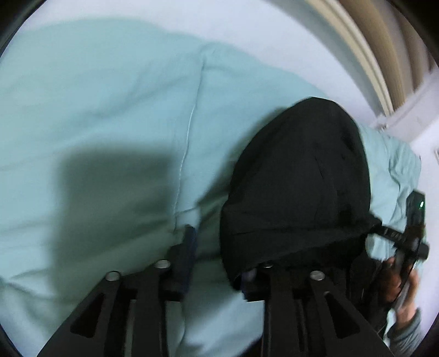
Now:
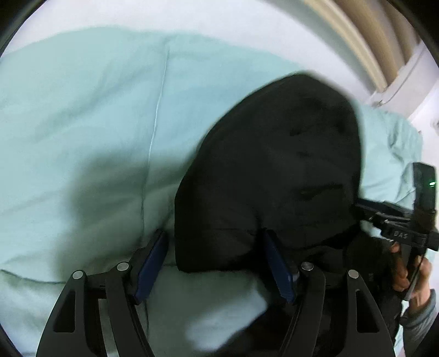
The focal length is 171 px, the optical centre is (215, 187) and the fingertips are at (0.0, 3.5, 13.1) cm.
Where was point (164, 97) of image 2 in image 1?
[198, 111]
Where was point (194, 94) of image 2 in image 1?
[228, 112]
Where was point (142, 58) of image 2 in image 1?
[179, 66]
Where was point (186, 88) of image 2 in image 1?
[221, 104]
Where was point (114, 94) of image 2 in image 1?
[146, 100]
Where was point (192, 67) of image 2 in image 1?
[227, 82]
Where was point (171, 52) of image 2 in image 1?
[207, 63]
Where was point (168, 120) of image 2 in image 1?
[202, 137]
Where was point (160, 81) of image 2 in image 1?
[194, 93]
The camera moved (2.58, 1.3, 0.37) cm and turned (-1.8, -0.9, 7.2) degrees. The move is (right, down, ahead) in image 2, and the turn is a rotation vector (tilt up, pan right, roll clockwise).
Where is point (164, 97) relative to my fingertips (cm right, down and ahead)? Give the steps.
In image 1: (198, 111)
Lens distortion: too large to triangulate
Depth ≈ 13.9 cm
Right of the camera ≈ -4.8 cm
Down from the camera ≈ -8.5 cm
From the fingertips = (right, down, depth) - fingertips = (-4.8, -8.5, 13.9) - (0.0, 3.5, 13.1) = (-4.8, -12.0, 0.8) cm
Is that point where the fingertips would close? no
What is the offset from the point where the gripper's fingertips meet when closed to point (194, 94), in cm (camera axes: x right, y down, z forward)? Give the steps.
In image 1: (228, 112)
Lens distortion: too large to triangulate
Depth ≈ 15.2 cm
Right of the camera ≈ -2.1 cm
Down from the camera ≈ -9.3 cm
From the fingertips = (right, down, depth) - fingertips = (-2.1, -9.3, 15.2) - (0.0, 3.5, 13.1) = (-2.1, -12.8, 2.1) cm
Is that point where the fingertips would close? no
